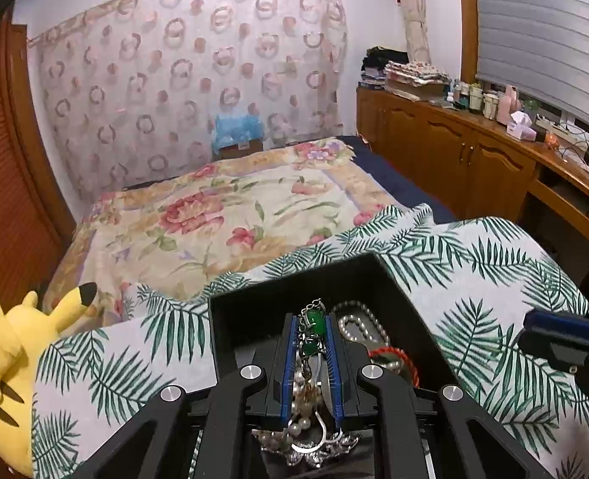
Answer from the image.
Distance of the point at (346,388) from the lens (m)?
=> 0.07 m
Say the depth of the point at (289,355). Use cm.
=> 9 cm
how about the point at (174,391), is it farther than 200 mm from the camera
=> No
